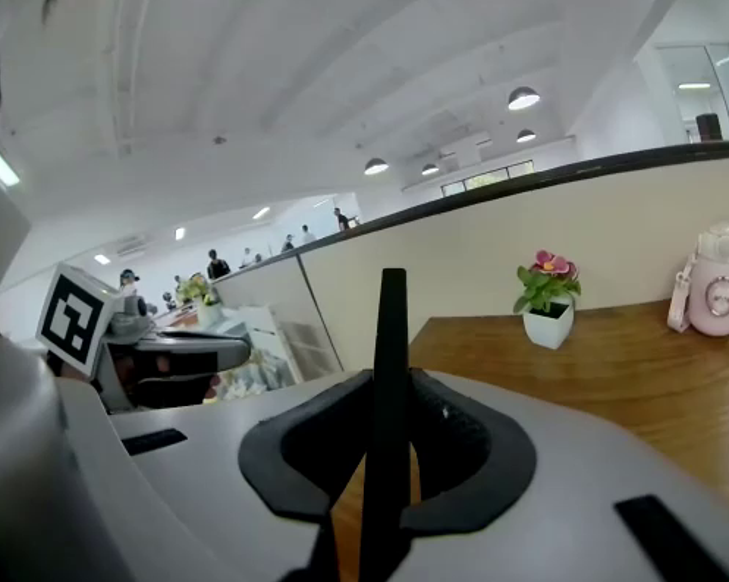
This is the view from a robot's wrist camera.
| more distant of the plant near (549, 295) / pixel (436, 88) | pixel (436, 88) |
